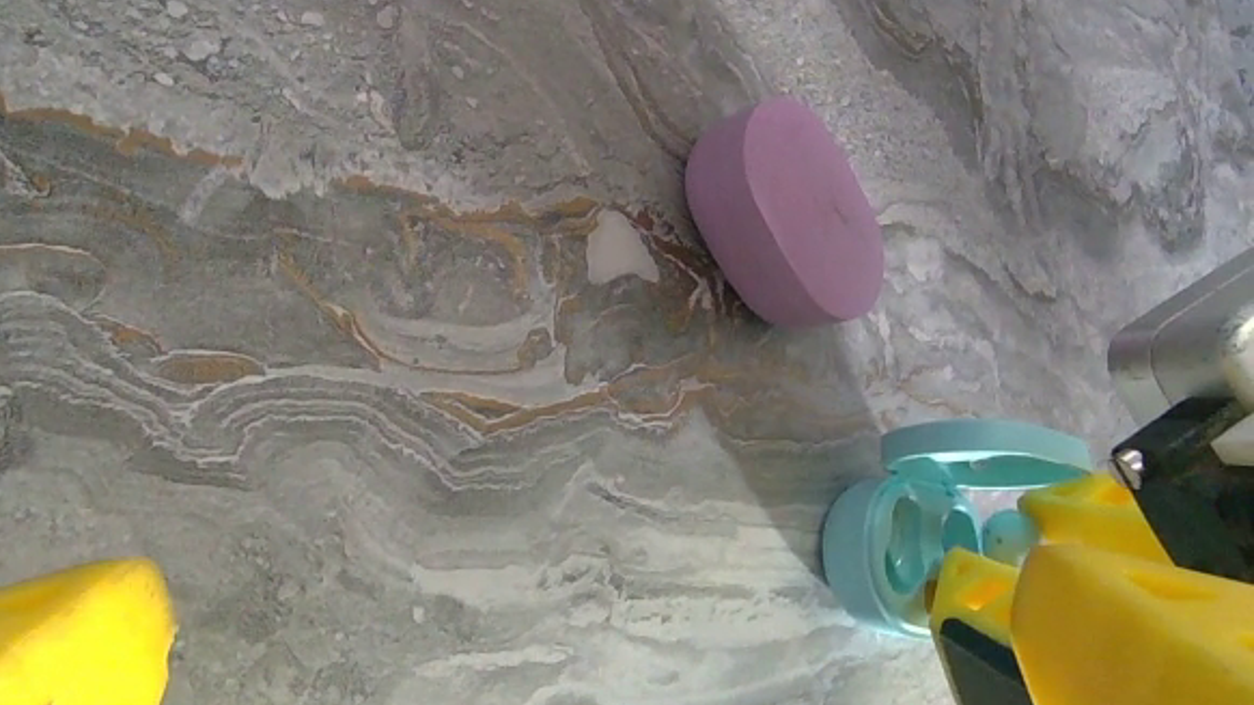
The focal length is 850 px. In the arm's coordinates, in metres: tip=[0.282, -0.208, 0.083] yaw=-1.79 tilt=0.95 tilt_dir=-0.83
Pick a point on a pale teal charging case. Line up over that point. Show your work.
Pale teal charging case: at (893, 527)
Where the gripper would land: (341, 573)
Offset right in the picture: about 0.139 m
Offset up in the picture: about 0.007 m
Picture right, in the arm's axes = (cos(yaw), sin(yaw)) = (cos(-1.79), sin(-1.79)) = (-0.217, -0.976)
Picture up, in the arm's axes = (-sin(yaw), cos(yaw)) = (0.976, -0.217)
Move = offset right * picture right + offset up * picture up = 0.139 * (-0.217, -0.976) + 0.007 * (0.976, -0.217) = (-0.023, -0.137) m
Target = tip + move = (0.282, -0.208) + (-0.023, -0.137) = (0.259, -0.345) m
Distance to move = sqrt((-0.023)^2 + (-0.137)^2) = 0.139 m
Lined up before the move (within 0.02 m)? 0.139 >= 0.02, so no
